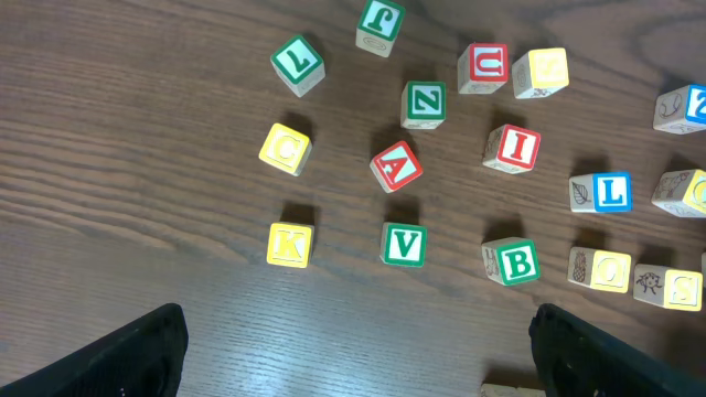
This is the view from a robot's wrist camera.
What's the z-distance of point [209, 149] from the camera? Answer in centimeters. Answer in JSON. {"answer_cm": 29.4}
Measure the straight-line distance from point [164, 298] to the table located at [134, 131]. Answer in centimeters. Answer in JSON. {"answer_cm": 13.9}
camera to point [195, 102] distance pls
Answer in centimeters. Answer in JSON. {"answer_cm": 29.5}
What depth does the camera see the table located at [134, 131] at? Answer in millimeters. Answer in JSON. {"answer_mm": 292}
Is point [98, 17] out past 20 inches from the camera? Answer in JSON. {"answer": false}
